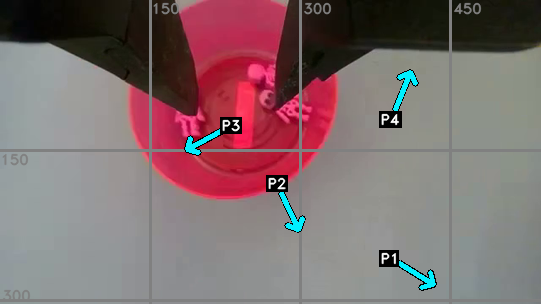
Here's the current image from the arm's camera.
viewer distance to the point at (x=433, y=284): 16.8 centimetres
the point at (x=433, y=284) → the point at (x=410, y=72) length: 14.0 centimetres
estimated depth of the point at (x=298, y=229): 18.1 centimetres
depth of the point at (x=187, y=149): 18.3 centimetres
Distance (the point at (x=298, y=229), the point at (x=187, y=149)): 9.1 centimetres
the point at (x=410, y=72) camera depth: 19.0 centimetres
